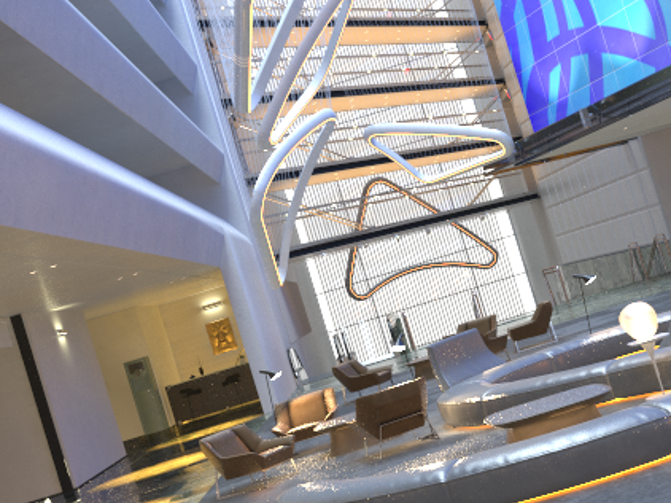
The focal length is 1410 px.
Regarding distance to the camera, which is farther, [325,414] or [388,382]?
[388,382]

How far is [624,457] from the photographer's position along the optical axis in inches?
410

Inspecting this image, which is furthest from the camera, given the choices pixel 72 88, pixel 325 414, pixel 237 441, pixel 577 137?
pixel 577 137

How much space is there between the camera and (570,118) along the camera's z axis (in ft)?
117

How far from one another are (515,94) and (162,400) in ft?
85.0

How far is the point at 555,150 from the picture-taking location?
39850mm

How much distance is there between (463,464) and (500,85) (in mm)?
50874

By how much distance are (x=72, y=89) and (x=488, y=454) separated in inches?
611

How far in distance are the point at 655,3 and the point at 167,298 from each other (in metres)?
15.9

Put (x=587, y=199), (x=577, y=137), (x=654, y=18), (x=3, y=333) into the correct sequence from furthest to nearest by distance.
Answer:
(x=587, y=199)
(x=577, y=137)
(x=654, y=18)
(x=3, y=333)

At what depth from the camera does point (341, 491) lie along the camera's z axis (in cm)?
1132

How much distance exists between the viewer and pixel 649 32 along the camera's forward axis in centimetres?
3395

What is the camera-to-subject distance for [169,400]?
38.8 m

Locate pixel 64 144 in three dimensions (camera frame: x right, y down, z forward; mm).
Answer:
(-3243, -1283, 17005)

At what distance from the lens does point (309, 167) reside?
35432 mm

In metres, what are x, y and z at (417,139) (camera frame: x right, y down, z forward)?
(3.11, -4.24, 53.37)

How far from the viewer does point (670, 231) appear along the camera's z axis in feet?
150

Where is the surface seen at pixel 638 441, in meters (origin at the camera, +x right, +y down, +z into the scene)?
(2.26, 1.42, 10.42)

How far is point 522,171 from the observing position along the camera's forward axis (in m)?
59.6

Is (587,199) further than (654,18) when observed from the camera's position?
Yes

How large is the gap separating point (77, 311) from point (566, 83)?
1534 centimetres

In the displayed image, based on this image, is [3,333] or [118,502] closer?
[118,502]

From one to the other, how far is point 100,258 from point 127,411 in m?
19.5
